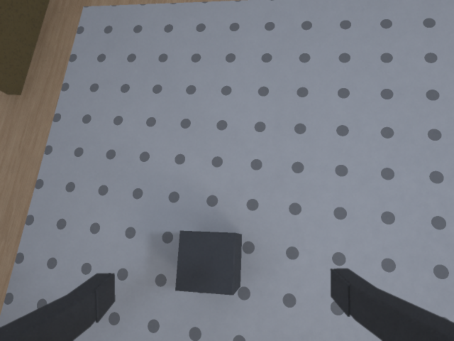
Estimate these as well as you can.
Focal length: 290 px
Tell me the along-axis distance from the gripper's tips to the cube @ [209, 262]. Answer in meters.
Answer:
0.102 meters from the fingertips.
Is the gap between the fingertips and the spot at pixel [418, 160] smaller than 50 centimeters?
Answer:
Yes
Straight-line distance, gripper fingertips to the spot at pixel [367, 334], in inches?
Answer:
That's about 7.5 inches.
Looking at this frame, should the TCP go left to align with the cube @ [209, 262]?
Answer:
Yes
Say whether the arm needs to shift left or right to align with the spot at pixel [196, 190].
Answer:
Hmm, left.
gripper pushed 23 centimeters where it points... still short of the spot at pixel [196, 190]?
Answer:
No
